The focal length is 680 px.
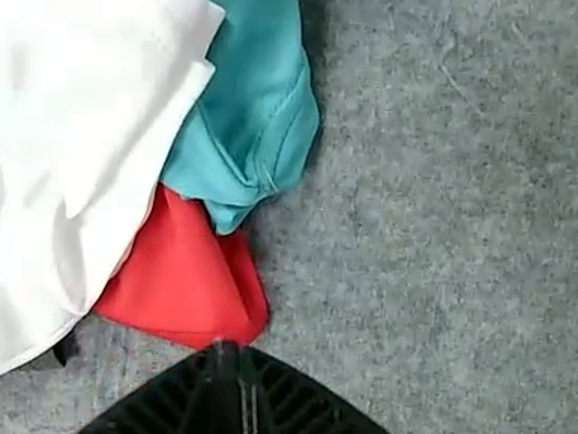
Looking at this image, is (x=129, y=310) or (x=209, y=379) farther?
(x=129, y=310)

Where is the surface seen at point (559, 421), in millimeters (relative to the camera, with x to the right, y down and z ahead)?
(108, 82, 275)

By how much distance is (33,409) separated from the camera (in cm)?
27.6

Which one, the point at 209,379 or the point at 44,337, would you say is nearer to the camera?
the point at 209,379

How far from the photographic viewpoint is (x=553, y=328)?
0.272 m

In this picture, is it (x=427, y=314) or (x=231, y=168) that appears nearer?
(x=231, y=168)

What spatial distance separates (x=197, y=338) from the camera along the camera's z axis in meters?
0.253

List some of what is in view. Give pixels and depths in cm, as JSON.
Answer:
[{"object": "red shirt", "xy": [186, 280], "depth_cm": 24.9}]

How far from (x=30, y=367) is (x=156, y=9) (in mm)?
157

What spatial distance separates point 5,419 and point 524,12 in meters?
0.260

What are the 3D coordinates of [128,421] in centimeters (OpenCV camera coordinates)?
(-2.5, 3.2, 10.5)

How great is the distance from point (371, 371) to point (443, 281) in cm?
4.6

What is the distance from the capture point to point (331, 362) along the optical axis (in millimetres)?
274

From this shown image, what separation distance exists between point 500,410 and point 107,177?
0.585 feet

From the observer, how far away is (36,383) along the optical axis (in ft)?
0.904

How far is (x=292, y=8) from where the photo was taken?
0.764 feet

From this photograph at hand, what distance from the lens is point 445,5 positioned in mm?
262

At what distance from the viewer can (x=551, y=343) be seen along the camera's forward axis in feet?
0.893
